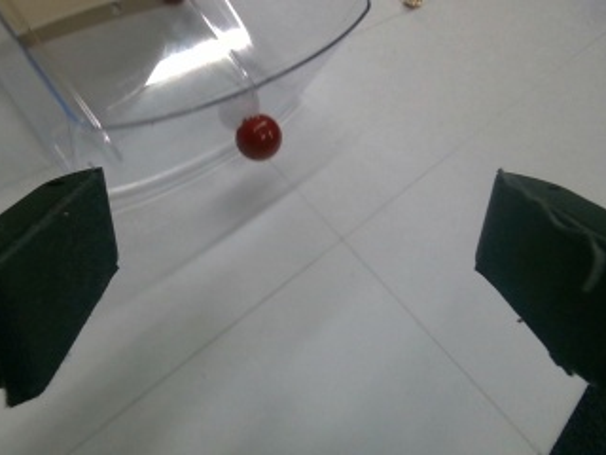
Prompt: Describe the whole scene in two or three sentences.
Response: A clear, curved plastic piece with a round red ball-shaped part on it is at the upper left, above a pale surface marked with thin crossing lines. Two dark gripper fingers reach in from the left and right edges. A small gold-coloured object is partly visible at the top.

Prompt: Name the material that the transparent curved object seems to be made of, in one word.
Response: Plastic

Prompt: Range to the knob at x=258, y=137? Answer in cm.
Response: 14.8 cm.

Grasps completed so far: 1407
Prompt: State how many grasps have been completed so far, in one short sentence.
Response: So far, 1407 grasps have been completed.

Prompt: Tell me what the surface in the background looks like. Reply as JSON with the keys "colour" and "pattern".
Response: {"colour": "white or pale grey", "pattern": "thin crossing lines, like tile seams"}

